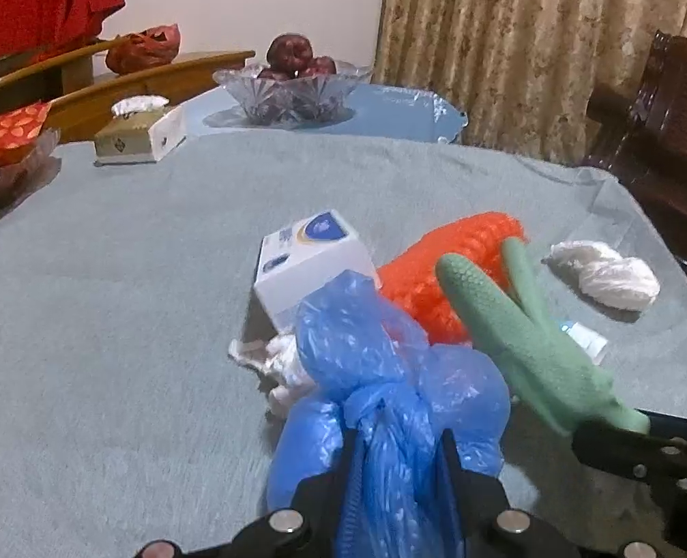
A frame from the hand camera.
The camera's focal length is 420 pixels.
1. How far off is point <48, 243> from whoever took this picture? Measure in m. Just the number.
0.354
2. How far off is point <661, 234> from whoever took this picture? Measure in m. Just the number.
1.019
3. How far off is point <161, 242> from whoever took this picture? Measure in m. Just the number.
0.341
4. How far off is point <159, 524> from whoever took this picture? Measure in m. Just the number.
0.148
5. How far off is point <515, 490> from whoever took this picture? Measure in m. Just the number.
0.161
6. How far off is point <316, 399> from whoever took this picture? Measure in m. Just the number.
0.131
